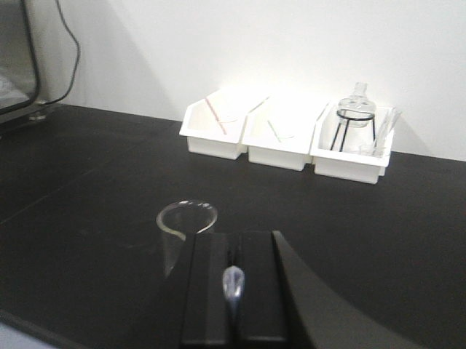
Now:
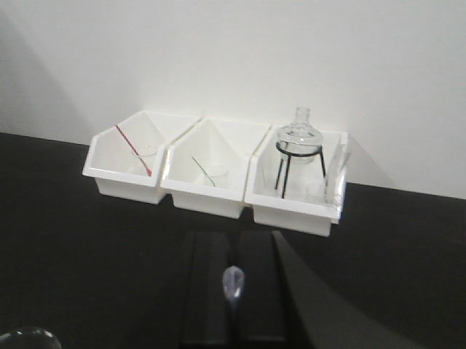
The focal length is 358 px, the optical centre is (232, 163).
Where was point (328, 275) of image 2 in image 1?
[378, 207]
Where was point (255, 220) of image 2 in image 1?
[316, 172]
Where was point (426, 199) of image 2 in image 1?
[459, 164]
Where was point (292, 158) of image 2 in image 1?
[350, 121]
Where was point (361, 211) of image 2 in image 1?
[403, 170]
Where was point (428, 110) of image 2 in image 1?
[462, 89]
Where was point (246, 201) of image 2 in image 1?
[311, 153]
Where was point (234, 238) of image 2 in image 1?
[301, 182]
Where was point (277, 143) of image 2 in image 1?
[337, 111]
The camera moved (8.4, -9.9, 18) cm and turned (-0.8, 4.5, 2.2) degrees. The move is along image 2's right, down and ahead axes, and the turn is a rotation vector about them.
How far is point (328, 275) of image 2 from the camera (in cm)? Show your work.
Match in image 1: (378, 207)
Lens distortion: small
With the camera's turn undone = (378, 207) rotated by (0.8, -4.5, -2.2) degrees = (347, 196)
Shift in y = 196 - 275 = -79 px
Pixels from centre = 196 - 163 = 33 px
Depth = (focal length * move down - pixels from centre * move ahead) / shift = (358 * (-9.9) - 33 * 18) / (-79) = (-3544.2 - 594) / (-79) = -4138.2 / (-79) = 52.4 cm
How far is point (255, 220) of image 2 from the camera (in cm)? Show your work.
Match in image 1: (316, 172)
Lens distortion: small
With the camera's turn undone = (316, 172) rotated by (0.8, -4.5, -2.2) degrees = (287, 164)
Shift in y = 164 - 220 = -56 px
Pixels from centre = 164 - 163 = 1 px
Depth = (focal length * move down - pixels from centre * move ahead) / shift = (358 * (-9.9) - 1 * 18) / (-56) = (-3544.2 - 18) / (-56) = -3562.2 / (-56) = 63.6 cm
